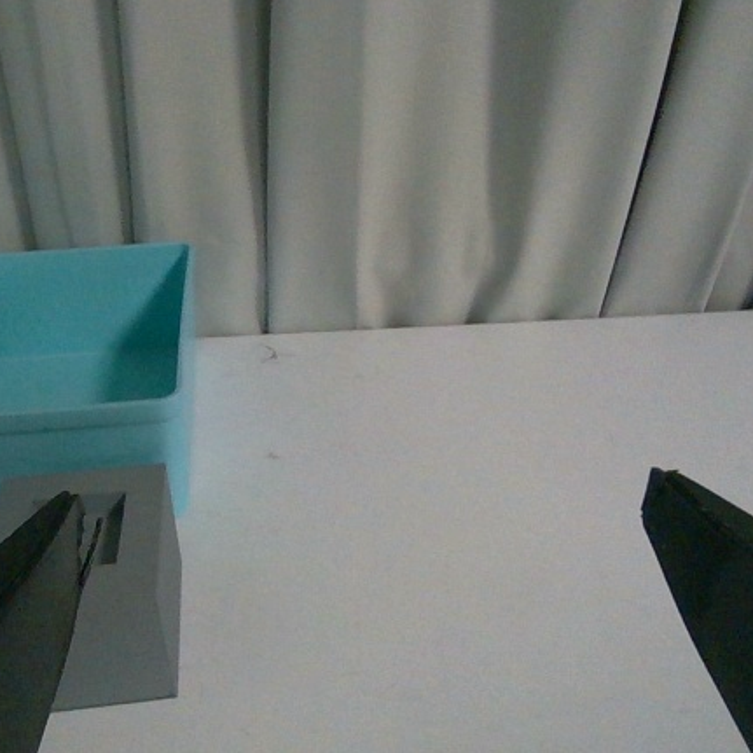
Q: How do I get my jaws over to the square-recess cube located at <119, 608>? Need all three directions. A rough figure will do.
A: left 3 inches / down 7 inches / forward 5 inches
